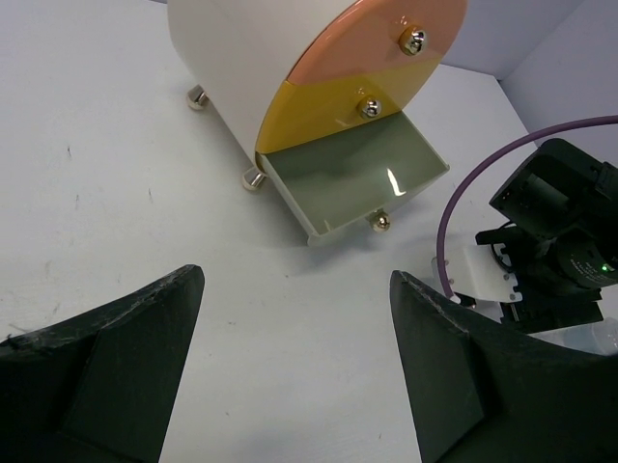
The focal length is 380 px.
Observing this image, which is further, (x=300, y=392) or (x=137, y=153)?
(x=137, y=153)

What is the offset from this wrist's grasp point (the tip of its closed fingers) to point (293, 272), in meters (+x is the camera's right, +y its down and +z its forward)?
(-0.011, 0.023, 0.253)

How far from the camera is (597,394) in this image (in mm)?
46

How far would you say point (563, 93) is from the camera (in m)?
0.744

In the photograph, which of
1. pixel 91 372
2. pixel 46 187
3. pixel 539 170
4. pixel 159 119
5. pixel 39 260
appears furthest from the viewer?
pixel 159 119

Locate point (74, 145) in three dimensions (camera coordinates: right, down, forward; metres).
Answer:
(-0.232, -0.089, 0.373)

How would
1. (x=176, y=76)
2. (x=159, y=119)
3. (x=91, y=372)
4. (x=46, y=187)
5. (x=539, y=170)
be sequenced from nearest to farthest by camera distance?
(x=91, y=372)
(x=539, y=170)
(x=46, y=187)
(x=159, y=119)
(x=176, y=76)

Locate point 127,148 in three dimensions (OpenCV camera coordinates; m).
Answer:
(-0.189, -0.091, 0.394)

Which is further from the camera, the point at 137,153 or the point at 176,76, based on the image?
the point at 176,76

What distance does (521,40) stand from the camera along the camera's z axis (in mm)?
755

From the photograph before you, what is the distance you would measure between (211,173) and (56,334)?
356 millimetres

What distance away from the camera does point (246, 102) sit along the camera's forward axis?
12.56 inches

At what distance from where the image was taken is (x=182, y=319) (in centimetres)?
13.0

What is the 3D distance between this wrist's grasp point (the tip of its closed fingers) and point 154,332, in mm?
58

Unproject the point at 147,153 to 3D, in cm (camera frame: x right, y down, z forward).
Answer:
(-17.2, -8.6, 40.1)

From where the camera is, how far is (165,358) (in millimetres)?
115

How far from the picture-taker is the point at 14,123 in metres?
0.359

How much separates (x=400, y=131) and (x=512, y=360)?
0.411 meters

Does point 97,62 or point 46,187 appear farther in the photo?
point 97,62

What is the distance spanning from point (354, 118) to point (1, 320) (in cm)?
34.5

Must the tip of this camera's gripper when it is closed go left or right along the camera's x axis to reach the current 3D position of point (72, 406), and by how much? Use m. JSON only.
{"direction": "left", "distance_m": 0.039}

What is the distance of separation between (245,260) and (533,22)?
0.741 metres

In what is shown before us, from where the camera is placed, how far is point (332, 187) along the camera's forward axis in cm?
35.8

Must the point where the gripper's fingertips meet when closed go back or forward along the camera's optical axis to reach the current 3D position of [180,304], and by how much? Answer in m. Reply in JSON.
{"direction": "back", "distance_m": 0.022}

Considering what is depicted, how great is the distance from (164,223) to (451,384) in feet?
1.113

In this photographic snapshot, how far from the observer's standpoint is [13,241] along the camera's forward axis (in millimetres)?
312

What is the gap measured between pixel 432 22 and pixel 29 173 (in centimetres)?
37.9
